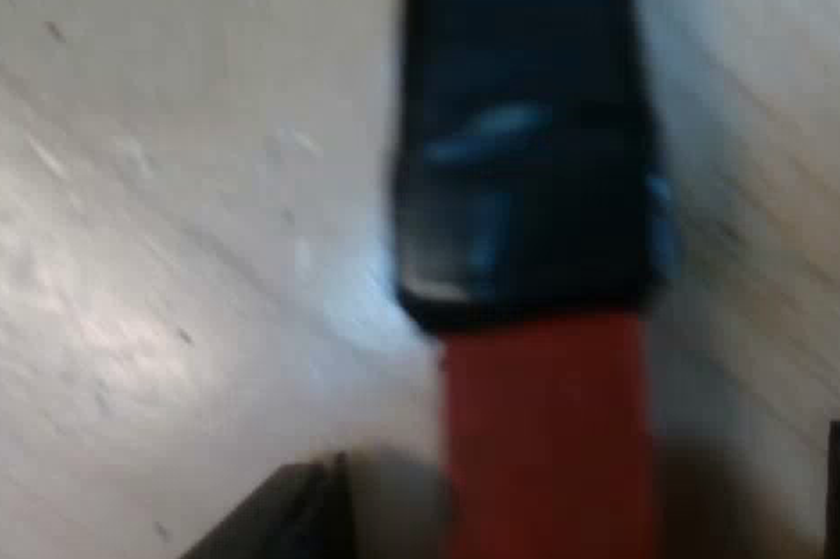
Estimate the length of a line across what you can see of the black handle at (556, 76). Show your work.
True size: about 2.1 cm
Opposite edges: (403, 84), (640, 72)
Size in the image = sqrt((640 - 403)^2 + (84 - 72)^2) = 237 px
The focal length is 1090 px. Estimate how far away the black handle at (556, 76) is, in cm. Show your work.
Depth = focal length * true size / size in the image = 1090 * 2.1 / 237 = 9.7 cm
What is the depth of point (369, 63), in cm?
12.2
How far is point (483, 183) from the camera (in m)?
0.097
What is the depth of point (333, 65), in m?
0.122
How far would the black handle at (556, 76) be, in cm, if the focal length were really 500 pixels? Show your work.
Depth = focal length * true size / size in the image = 500 * 2.1 / 237 = 4.4 cm
